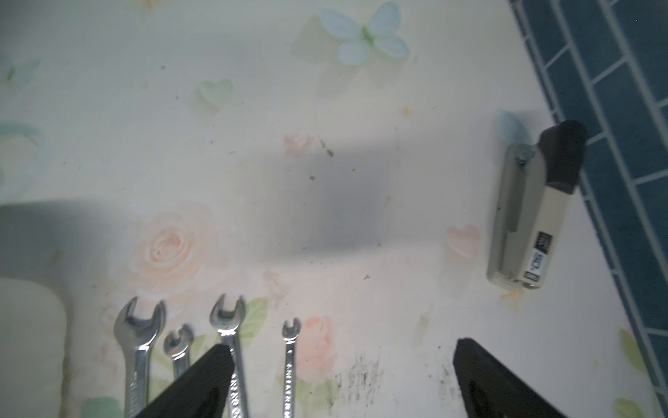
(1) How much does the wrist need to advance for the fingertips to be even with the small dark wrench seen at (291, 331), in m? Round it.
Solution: around 0.08 meters
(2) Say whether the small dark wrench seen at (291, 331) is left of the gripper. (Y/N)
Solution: Y
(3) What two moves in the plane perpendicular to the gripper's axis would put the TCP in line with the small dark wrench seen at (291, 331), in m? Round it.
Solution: 0.04 meters to the left, then 0.09 meters down
